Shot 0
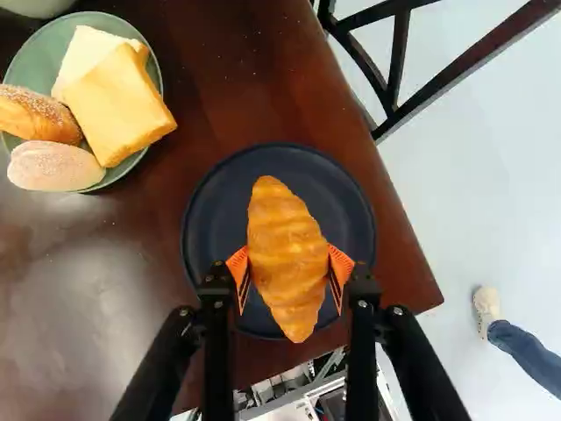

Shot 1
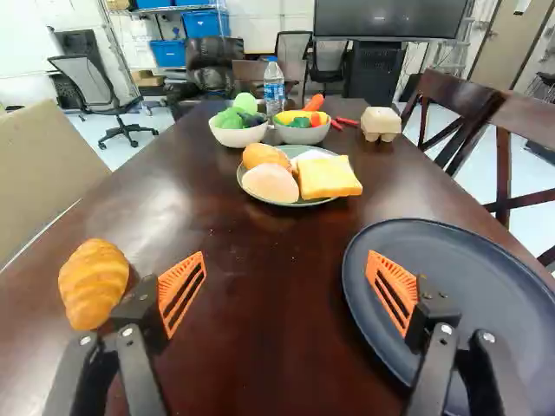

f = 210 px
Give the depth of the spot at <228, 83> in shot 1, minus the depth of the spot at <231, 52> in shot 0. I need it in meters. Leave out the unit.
2.166
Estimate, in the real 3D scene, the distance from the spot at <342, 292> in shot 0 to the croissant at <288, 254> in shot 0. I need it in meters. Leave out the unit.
0.045
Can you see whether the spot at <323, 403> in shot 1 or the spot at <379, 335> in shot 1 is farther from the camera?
spot at <379, 335> in shot 1
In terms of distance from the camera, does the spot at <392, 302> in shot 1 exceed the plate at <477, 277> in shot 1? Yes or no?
no
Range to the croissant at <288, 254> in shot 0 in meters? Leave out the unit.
0.154
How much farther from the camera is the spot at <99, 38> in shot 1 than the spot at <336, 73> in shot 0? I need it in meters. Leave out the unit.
2.784
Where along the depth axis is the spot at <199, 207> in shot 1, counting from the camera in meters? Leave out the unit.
0.394
